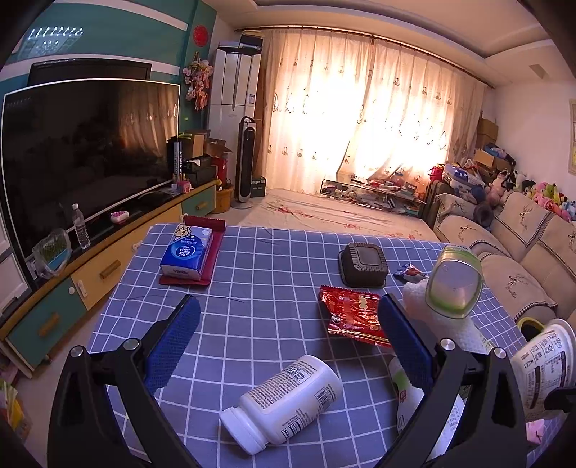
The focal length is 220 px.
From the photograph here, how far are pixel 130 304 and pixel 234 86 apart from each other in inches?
93.28

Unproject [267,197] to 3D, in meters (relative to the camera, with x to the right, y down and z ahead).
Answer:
(-0.180, -0.389, 2.151)

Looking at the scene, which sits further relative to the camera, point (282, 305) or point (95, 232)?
point (95, 232)

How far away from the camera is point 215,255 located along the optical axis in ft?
0.949

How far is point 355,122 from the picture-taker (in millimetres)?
2236

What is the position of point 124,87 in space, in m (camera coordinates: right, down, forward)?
(-1.005, -0.936, 0.856)

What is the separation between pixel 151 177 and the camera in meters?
1.428

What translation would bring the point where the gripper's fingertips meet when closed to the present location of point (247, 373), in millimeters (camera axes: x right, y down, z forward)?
(-33, 82, 33)

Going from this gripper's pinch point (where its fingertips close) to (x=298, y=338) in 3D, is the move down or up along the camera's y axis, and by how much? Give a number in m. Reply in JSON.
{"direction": "down", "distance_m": 0.066}

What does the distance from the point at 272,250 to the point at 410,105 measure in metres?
2.716

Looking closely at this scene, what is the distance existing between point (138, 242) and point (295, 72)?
2407 mm

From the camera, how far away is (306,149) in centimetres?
249.5

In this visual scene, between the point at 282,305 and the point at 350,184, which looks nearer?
the point at 282,305

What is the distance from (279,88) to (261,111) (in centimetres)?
36.9

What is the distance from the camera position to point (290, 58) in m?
2.004

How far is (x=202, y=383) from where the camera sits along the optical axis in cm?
14.6

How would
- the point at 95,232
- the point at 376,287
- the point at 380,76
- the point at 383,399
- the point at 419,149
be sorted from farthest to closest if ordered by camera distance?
the point at 419,149
the point at 380,76
the point at 95,232
the point at 376,287
the point at 383,399

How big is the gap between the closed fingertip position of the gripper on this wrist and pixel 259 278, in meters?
0.152

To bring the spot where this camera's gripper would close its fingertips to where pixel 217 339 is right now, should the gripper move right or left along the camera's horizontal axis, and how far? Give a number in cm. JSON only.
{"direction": "left", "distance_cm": 6.5}

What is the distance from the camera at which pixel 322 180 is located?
2.612 m

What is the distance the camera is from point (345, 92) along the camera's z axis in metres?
2.101

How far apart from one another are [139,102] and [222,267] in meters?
1.517

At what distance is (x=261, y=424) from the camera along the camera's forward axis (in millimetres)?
96

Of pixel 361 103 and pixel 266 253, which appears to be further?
pixel 361 103

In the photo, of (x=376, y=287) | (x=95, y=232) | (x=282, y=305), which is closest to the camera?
(x=282, y=305)

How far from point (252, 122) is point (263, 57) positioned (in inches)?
41.27

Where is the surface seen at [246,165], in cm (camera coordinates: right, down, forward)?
(-41.0, -74.3, 217.0)
